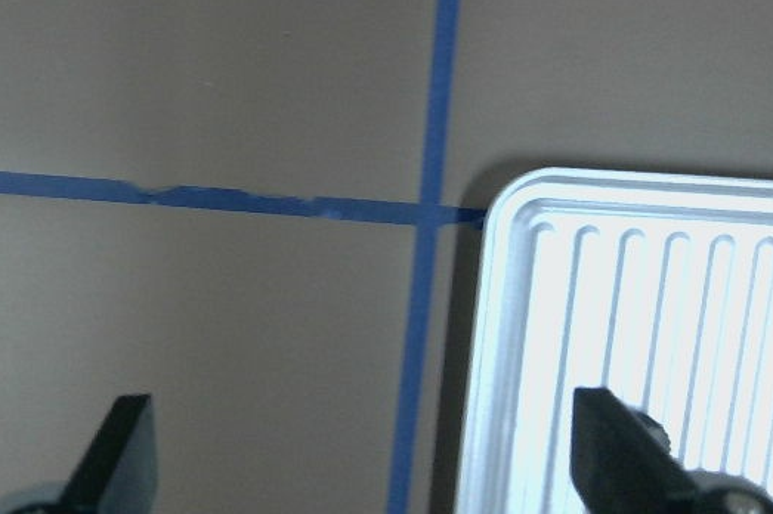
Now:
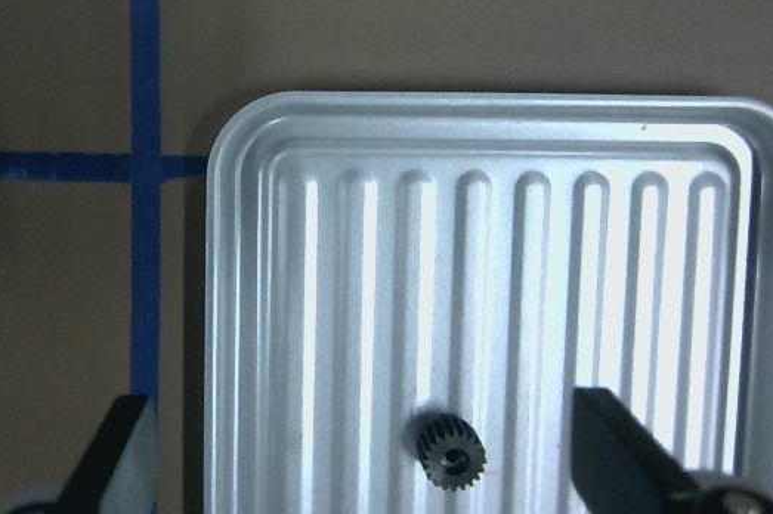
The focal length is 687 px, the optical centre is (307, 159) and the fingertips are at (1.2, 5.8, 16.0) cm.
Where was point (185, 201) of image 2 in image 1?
[456, 241]
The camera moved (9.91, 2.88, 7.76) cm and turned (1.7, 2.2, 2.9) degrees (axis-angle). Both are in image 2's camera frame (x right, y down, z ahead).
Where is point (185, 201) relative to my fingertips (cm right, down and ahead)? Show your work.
In image 1: (456, 241)
Lens distortion: small
With the camera's turn undone = (456, 241) rotated by (-1.7, -2.2, -2.9) degrees = (434, 254)
Shift in x = 434 - 185 = 249 px
Pixels from centre = 434 - 307 = 127 px
Depth = (focal length × move right - pixels from centre × move ahead) / shift = (687 × 9.91 - 127 × 7.76) / 249 = (6808.17 - 985.52) / 249 = 5822.65 / 249 = 23.4 cm
Right of the camera = (x - centre x) × depth / focal length = (185 - 307) × 23.4 / 687 = -4.2 cm
Down from the camera = (y - centre y) × depth / focal length = (201 - 159) × 23.4 / 687 = 1.4 cm
Offset = (right, down, depth) - fingertips = (-4.2, 1.4, 23.4) - (1.2, 5.8, 16.0) = (-5.4, -4.4, 7.4) cm
Is that point where the fingertips would close? no
